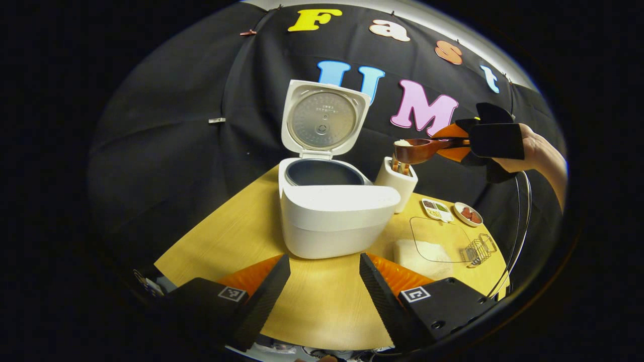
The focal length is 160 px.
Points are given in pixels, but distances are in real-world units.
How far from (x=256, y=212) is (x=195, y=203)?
1.823 feet

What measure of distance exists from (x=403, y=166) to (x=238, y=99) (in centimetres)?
87.3

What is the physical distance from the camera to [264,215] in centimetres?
43.4

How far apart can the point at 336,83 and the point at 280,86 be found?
276mm

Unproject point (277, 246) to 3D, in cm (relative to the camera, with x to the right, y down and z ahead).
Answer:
(-10.7, 16.7, 34.6)

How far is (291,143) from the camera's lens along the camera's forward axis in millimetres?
442

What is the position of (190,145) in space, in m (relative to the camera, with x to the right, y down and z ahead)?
(-0.636, -0.213, 0.556)

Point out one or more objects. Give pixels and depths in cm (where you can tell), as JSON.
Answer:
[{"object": "desk", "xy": [322, 306]}, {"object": "chopstick holder", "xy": [397, 183], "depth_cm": 48.7}]

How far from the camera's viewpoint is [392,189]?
294mm

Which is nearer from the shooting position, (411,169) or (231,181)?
(411,169)

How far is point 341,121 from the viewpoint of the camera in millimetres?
438

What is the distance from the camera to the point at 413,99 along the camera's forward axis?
0.60 metres

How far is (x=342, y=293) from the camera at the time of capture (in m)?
0.25

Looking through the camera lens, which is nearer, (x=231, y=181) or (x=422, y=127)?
(x=422, y=127)

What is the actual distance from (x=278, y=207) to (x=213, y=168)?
0.58 metres

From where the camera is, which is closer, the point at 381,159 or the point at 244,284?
the point at 244,284

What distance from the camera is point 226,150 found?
2.501 feet

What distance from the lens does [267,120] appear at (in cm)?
73.7
